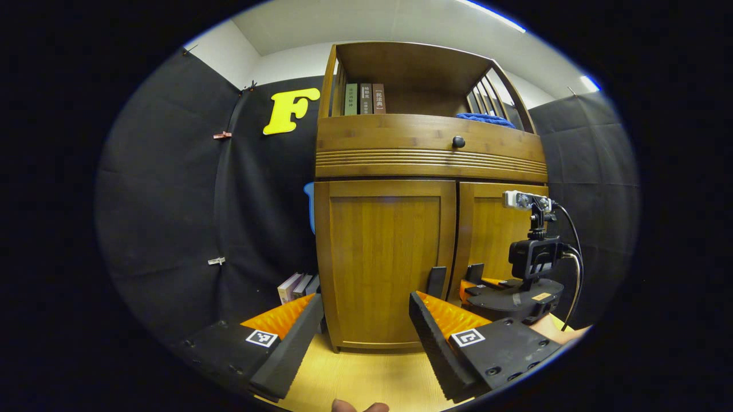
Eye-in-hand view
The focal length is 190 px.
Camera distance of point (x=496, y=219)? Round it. ~0.32 meters.
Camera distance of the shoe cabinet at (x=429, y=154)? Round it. ~0.33 meters.
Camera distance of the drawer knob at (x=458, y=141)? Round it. ~0.31 meters.
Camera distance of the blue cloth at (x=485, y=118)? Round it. ~0.38 meters.
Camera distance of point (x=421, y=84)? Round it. ~0.64 meters.
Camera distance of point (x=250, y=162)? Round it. ~0.78 meters.
